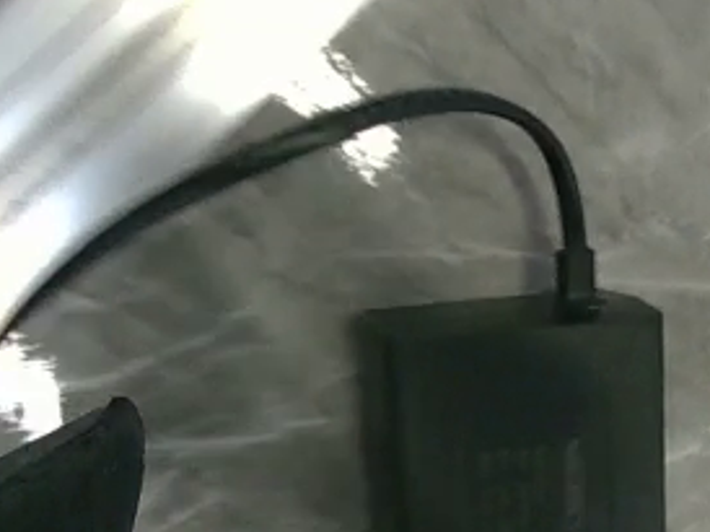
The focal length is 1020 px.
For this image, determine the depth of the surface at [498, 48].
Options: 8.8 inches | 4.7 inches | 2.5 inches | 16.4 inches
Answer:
8.8 inches
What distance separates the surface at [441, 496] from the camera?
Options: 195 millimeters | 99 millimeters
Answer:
195 millimeters
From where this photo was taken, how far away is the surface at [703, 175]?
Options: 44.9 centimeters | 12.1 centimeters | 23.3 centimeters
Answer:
23.3 centimeters
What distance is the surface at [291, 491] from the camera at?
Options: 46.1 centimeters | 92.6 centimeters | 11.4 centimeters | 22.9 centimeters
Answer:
22.9 centimeters
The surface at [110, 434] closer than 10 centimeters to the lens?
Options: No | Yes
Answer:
No
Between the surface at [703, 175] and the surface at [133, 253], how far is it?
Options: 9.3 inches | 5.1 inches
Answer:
5.1 inches
